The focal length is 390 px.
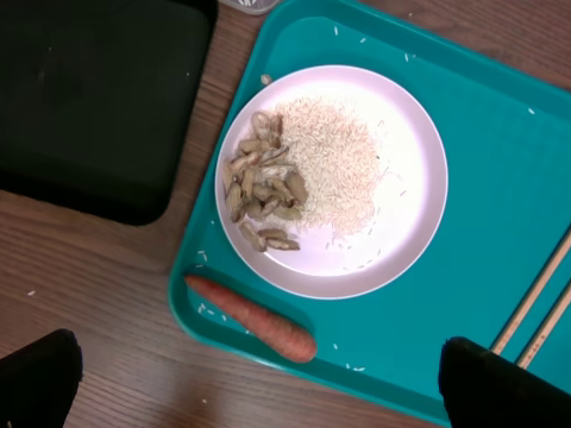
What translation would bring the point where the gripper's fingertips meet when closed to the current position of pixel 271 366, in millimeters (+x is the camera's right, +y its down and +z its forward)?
(-6, 104, 254)

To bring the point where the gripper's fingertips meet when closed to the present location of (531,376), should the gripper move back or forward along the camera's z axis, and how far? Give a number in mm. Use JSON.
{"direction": "back", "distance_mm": 20}

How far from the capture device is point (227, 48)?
1.024 ft

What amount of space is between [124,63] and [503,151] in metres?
0.327

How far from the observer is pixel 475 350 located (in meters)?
0.086

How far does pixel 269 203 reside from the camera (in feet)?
1.012

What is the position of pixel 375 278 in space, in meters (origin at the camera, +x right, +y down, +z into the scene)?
(0.076, 0.055, 0.333)

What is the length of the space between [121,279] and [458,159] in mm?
308

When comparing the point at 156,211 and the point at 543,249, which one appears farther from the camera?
the point at 543,249

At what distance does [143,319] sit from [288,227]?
0.151 m

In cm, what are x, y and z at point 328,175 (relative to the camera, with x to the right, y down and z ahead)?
(3.5, -3.2, 32.2)

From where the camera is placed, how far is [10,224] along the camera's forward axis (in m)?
0.311

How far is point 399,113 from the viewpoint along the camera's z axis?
321 millimetres

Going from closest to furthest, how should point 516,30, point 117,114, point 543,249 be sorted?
point 117,114 → point 516,30 → point 543,249

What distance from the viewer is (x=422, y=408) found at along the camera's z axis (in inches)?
14.01

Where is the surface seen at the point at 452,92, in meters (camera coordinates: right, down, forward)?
(0.140, -0.102, 0.332)

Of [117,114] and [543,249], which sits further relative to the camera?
[543,249]

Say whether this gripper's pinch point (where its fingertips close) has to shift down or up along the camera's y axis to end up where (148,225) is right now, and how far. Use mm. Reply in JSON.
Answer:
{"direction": "up", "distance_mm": 24}

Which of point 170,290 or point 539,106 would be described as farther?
point 539,106

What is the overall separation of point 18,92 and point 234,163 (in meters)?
0.186

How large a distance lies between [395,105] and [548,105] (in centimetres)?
13.4

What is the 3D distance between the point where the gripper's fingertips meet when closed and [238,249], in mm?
224

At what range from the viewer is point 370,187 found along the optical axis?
330 millimetres

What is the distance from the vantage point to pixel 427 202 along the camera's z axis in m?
0.330

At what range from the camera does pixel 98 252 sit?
1.054 feet

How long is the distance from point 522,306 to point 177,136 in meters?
0.341

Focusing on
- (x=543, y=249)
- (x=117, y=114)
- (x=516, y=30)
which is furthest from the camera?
(x=543, y=249)
